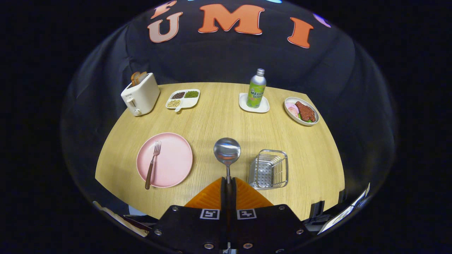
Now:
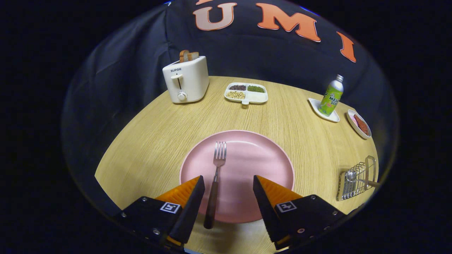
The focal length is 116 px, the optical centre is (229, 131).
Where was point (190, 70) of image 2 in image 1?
[138, 93]
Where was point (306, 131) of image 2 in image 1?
[222, 126]
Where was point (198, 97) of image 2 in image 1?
[149, 110]
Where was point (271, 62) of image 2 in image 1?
[212, 64]
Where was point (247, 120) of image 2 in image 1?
[177, 123]
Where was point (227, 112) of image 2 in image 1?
[166, 118]
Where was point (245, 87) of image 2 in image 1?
[184, 94]
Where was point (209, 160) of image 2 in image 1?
[151, 152]
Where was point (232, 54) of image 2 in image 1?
[179, 61]
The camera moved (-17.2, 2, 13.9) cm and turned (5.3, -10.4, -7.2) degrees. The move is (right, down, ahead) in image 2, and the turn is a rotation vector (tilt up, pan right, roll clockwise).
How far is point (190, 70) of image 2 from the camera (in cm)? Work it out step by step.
Match in image 1: (138, 93)
Lens distortion: too large to triangulate
Estimated depth ≈ 28.1 cm
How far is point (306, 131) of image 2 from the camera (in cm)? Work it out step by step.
Match in image 1: (222, 126)
Lens distortion: too large to triangulate
Estimated depth ≈ 28.4 cm
